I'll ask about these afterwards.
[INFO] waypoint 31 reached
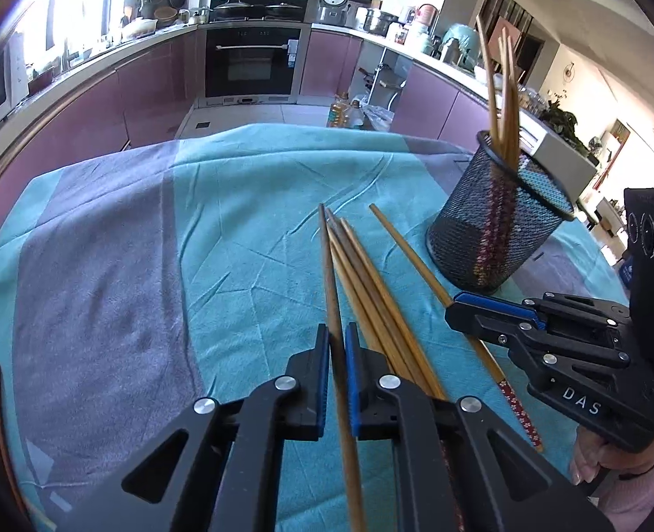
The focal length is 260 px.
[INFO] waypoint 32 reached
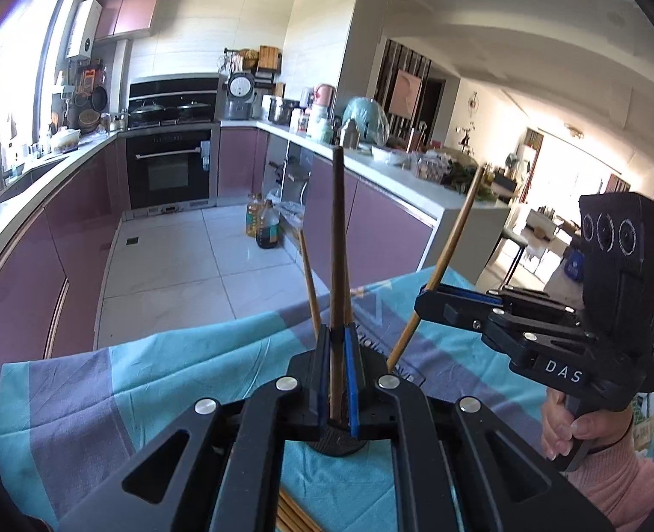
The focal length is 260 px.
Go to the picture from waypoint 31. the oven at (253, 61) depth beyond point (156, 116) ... 61.9 cm
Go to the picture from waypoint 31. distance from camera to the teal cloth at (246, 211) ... 17.0 cm
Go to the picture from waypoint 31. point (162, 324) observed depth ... 11.6 cm
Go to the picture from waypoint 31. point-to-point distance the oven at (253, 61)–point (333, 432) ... 232.1 cm
